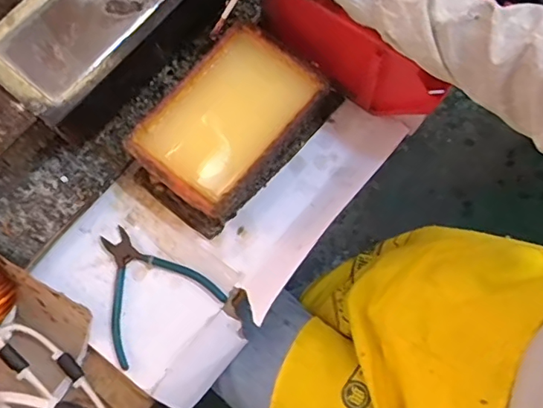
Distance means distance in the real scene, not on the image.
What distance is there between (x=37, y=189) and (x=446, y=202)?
3.446 feet

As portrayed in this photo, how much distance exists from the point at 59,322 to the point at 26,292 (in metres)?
0.047

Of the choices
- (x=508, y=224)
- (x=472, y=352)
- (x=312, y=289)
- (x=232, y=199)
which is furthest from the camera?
(x=508, y=224)

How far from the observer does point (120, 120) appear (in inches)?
24.26

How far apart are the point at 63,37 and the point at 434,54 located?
38.9 cm

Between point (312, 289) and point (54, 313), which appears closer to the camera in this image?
point (54, 313)

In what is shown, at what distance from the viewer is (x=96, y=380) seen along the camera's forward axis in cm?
54.8

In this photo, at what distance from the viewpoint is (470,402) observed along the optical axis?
447mm

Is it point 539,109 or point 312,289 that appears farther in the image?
point 312,289

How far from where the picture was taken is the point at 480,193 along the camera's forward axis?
1.337 m

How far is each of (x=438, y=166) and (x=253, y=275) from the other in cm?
94.4

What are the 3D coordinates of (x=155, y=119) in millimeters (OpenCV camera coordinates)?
(-124, -91, 551)

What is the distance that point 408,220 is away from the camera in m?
1.351

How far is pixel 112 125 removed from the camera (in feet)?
2.019

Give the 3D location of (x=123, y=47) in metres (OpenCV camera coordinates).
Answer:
(-0.159, -0.169, 0.553)

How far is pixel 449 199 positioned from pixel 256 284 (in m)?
0.943

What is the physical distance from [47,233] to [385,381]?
0.397m

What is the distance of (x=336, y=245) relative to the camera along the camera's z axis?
1.330 m

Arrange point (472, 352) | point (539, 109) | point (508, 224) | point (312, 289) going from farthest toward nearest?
point (508, 224), point (312, 289), point (472, 352), point (539, 109)

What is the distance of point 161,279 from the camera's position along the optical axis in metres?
0.561

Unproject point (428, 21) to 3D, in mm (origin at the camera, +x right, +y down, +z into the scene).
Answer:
(138, -160, 449)

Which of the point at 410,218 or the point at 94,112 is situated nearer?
the point at 94,112

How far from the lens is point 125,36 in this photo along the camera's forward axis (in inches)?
21.98
